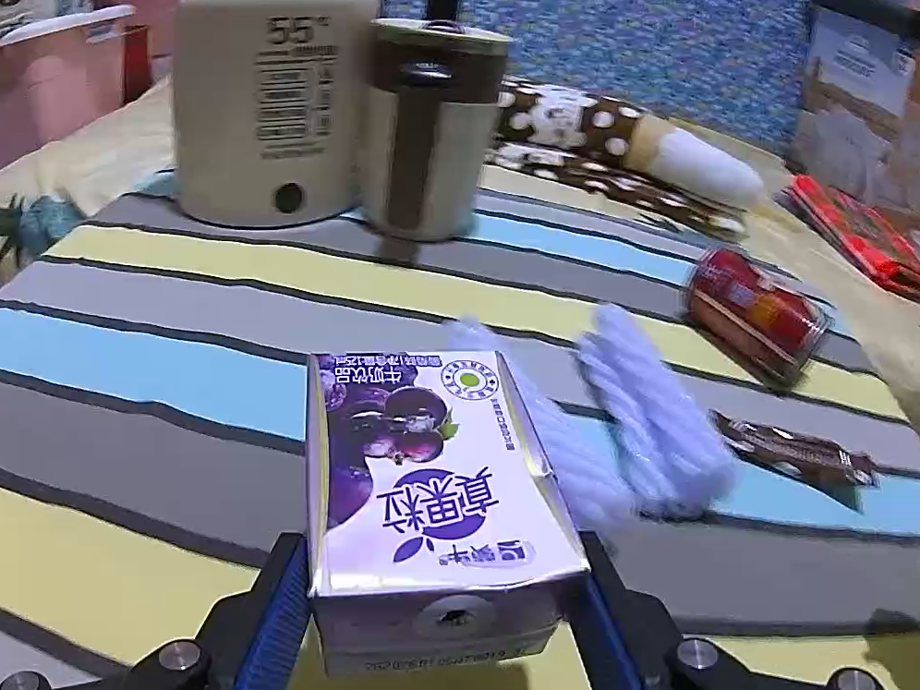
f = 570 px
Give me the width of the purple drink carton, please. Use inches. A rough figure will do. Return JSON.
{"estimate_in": 2}
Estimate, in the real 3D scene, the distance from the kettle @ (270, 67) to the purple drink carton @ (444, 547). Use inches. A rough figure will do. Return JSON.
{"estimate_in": 12}
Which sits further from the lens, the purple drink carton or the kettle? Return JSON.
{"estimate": "kettle"}
